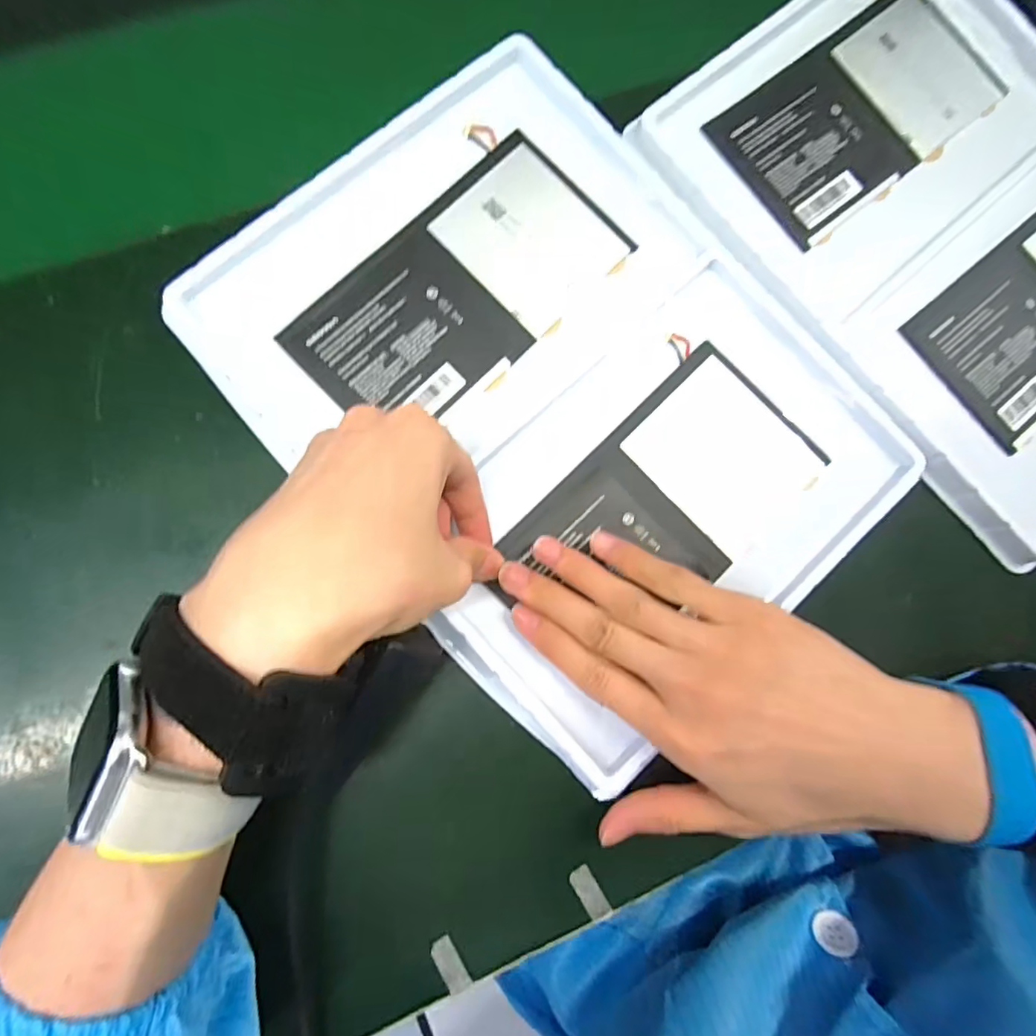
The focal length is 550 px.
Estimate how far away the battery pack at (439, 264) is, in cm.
28.6
